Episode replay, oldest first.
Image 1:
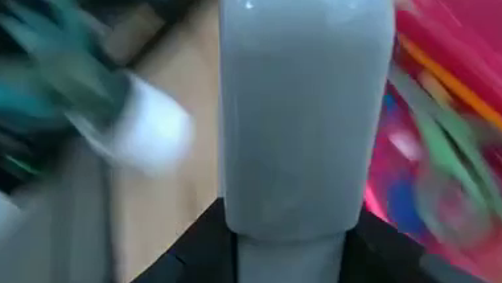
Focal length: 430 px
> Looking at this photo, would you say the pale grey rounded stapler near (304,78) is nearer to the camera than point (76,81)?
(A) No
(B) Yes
B
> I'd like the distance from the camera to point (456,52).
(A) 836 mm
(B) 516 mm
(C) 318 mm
C
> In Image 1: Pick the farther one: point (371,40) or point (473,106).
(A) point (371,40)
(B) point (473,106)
B
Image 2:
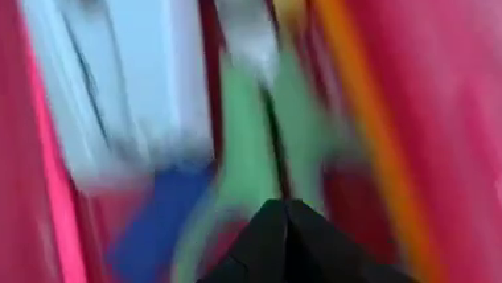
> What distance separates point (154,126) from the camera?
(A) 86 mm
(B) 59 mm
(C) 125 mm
C
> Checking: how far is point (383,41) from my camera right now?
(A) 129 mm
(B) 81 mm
A
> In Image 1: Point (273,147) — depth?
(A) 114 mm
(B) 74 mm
B
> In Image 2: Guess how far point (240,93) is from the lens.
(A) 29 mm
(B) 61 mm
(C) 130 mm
C
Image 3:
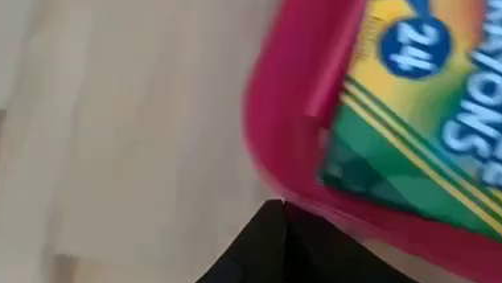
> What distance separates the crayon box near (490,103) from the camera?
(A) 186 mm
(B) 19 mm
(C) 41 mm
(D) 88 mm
D
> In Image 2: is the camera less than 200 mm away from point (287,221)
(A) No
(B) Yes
B
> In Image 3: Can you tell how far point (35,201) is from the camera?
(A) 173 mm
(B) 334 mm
A
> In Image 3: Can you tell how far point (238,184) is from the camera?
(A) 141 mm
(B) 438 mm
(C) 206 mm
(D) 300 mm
A
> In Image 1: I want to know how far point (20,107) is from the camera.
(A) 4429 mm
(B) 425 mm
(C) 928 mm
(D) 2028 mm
B
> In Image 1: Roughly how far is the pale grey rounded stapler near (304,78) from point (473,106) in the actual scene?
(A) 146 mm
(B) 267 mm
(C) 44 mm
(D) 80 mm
B
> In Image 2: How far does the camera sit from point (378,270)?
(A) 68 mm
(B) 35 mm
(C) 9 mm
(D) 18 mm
A
